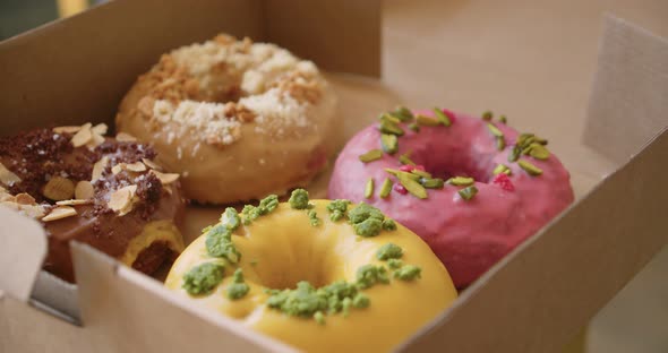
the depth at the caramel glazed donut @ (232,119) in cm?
approx. 50.5 centimetres

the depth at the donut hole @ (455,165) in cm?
approx. 49.8 centimetres

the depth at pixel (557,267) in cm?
approx. 37.7 centimetres

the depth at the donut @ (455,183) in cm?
approx. 45.8 centimetres

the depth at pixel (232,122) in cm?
approx. 50.3 centimetres

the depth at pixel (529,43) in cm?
approx. 59.7 centimetres

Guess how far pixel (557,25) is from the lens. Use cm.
approx. 60.5 centimetres

